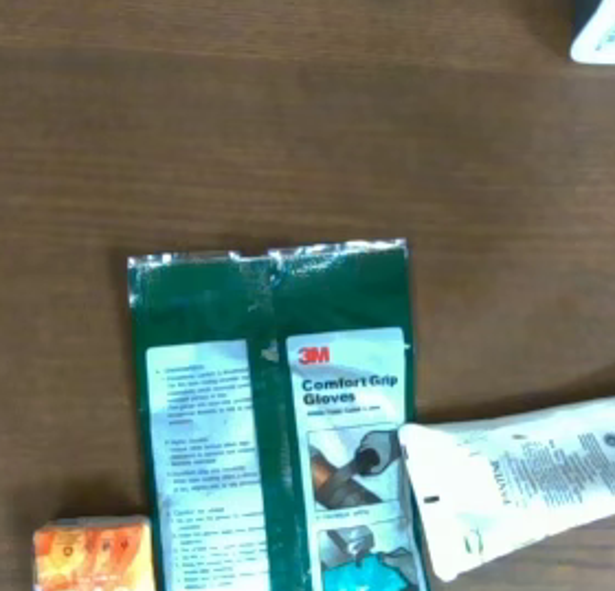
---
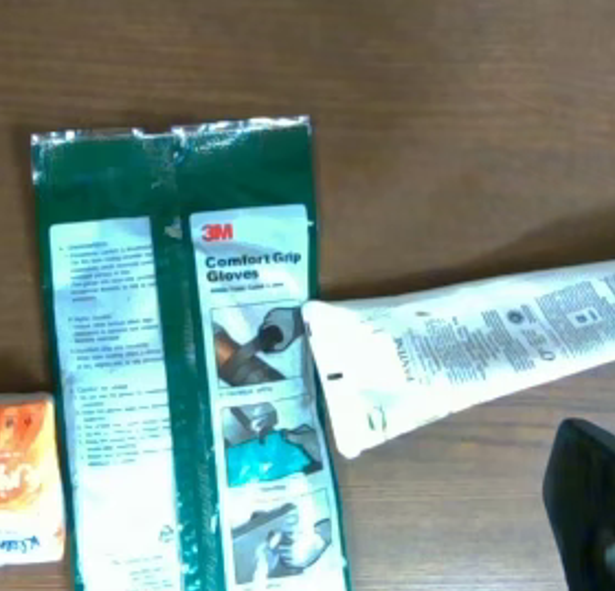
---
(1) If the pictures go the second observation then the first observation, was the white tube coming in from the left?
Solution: yes
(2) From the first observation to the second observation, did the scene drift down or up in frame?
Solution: up
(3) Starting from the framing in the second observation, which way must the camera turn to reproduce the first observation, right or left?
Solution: left
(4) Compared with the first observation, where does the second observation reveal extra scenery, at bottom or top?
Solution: bottom
